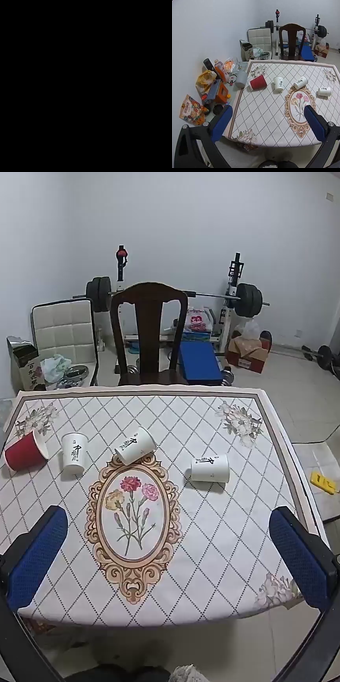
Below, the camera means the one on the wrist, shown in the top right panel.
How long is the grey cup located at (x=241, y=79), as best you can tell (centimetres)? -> Best guess, 14.1 cm.
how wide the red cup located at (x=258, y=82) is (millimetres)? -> The red cup located at (x=258, y=82): about 105 mm.
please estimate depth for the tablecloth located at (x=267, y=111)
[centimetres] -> Depth: 51.8 cm.
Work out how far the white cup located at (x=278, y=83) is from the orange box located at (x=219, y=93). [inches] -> It's about 15.7 in.
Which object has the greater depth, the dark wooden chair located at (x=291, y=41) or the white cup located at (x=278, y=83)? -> The farther one is the dark wooden chair.
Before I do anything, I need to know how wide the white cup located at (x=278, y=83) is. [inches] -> I'd say 2.3 in.
